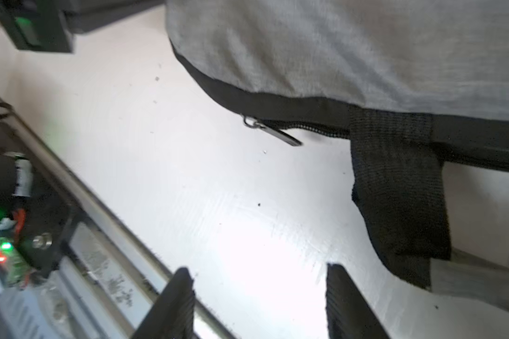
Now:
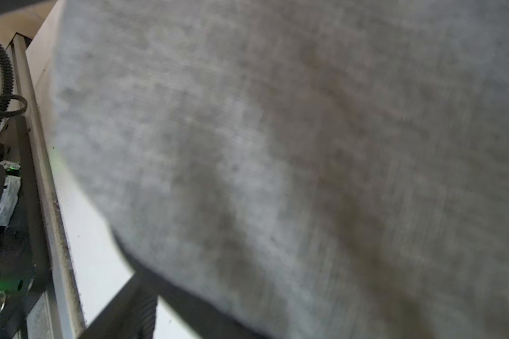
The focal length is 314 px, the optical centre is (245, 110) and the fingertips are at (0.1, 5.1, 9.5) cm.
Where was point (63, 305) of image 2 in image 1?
[101, 220]
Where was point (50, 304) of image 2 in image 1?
[88, 226]
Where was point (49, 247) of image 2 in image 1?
[73, 195]
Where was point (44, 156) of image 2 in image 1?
[40, 144]
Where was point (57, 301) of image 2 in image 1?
[95, 220]
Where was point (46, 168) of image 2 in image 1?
[47, 151]
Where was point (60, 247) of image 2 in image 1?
[84, 192]
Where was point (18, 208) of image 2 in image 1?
[36, 180]
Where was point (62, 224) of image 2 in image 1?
[79, 179]
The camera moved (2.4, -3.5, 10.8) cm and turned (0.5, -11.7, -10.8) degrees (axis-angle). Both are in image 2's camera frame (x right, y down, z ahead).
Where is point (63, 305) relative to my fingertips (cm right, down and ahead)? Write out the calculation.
Match in image 1: (101, 220)
Lens distortion: small
With the camera's turn undone = (101, 220) rotated by (-0.5, 11.7, 10.8) degrees = (156, 194)
Disparity in y = 194 − 305 = -111 px
Pixels from centre = 194 − 110 = 84 px
Depth = (focal length × move down − pixels from centre × move ahead) ÷ disparity = (314 × (-3.5) − 84 × 10.8) ÷ (-111) = (-1099 − 907.2) ÷ (-111) = -2006.2 ÷ (-111) = 18.1 cm
Right of the camera ≈ -10.6 cm
Down from the camera ≈ 10.5 cm
Offset = (right, down, depth) − fingertips = (-10.6, 10.5, 18.1) − (0.1, 5.1, 9.5) = (-10.7, 5.4, 8.6) cm
Is that point where the fingertips would close? no
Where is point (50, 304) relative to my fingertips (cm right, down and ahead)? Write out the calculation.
Match in image 1: (88, 226)
Lens distortion: small
With the camera's turn undone = (88, 226) rotated by (-0.5, 11.7, 10.8) degrees = (144, 196)
Disparity in y = 196 − 304 = -108 px
Pixels from centre = 196 − 110 = 86 px
Depth = (focal length × move down − pixels from centre × move ahead) ÷ disparity = (314 × (-3.5) − 86 × 10.8) ÷ (-108) = (-1099 − 928.8) ÷ (-108) = -2027.8 ÷ (-108) = 18.8 cm
Right of the camera ≈ -11.7 cm
Down from the camera ≈ 10.9 cm
Offset = (right, down, depth) − fingertips = (-11.7, 10.9, 18.8) − (0.1, 5.1, 9.5) = (-11.8, 5.8, 9.3) cm
Is that point where the fingertips would close? no
